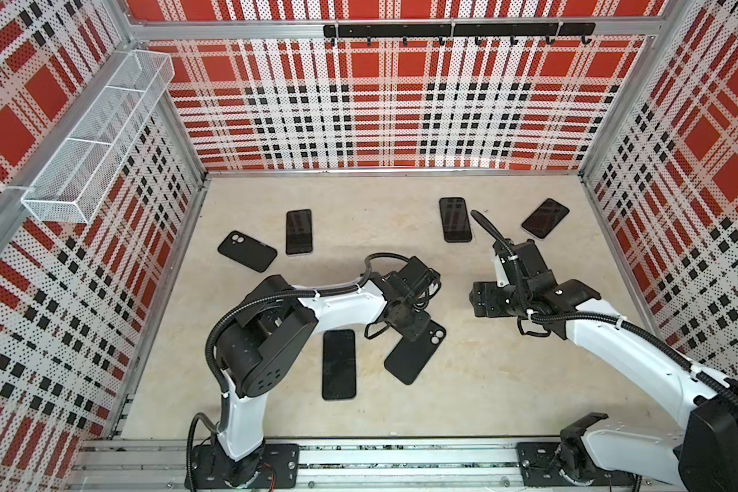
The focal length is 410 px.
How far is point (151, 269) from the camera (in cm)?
102.4
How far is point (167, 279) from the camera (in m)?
1.058
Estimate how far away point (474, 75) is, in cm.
104.1
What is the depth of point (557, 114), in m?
1.130
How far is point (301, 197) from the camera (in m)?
1.198
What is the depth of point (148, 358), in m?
0.888
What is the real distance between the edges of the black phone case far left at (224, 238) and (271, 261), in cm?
14.9
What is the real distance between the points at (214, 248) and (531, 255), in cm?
78.8
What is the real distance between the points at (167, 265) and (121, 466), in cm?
47.5
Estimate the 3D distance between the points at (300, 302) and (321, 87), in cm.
69.2
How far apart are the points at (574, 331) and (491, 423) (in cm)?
34.4
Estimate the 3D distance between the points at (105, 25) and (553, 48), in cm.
100.2
